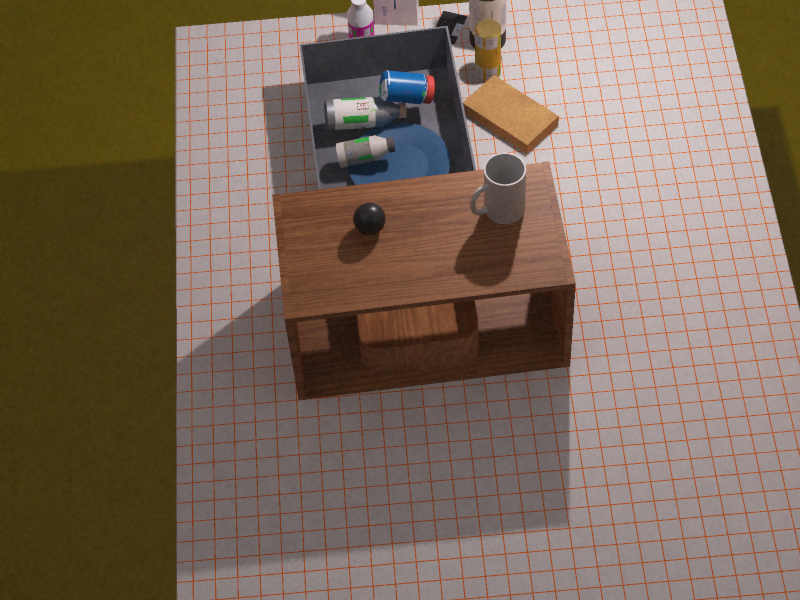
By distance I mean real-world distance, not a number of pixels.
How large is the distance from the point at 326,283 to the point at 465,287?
23.8 centimetres

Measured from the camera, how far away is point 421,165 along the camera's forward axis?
11.385ft

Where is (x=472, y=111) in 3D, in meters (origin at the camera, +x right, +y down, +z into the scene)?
(0.146, -0.379, 3.523)

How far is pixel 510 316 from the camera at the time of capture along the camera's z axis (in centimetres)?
324.9

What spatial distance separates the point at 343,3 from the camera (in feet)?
14.99

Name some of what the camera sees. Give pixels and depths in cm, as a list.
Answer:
- can (487, 49): 351.5 cm
- box (510, 114): 350.6 cm

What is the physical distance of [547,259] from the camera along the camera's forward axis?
301.1 centimetres

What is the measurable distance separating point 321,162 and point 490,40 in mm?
415

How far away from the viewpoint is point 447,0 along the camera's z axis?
456.0 cm

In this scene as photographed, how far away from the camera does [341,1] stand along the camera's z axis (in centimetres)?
457.5

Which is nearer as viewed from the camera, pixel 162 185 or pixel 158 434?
pixel 158 434

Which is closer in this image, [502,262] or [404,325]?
[502,262]

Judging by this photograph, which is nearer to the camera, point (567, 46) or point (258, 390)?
point (258, 390)

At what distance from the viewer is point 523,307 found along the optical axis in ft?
10.69

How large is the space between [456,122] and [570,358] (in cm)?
61.9

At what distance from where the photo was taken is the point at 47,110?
440.5cm

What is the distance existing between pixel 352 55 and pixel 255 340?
66.6 centimetres

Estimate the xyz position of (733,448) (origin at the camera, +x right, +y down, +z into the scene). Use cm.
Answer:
(58.7, 26.1, 308.6)
